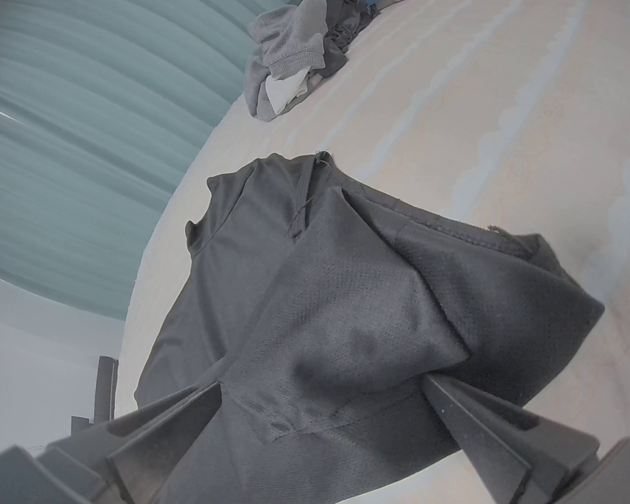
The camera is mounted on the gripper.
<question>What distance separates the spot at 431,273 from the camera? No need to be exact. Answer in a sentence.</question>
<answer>The spot at 431,273 sits about 94 mm away.</answer>
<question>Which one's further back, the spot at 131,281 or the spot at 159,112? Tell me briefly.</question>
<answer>Looks like the spot at 131,281.</answer>
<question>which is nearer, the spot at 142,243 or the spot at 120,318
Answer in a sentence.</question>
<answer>The spot at 142,243 is nearer.</answer>
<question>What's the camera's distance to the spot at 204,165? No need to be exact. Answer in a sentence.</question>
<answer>The camera is 713 mm from the spot at 204,165.</answer>
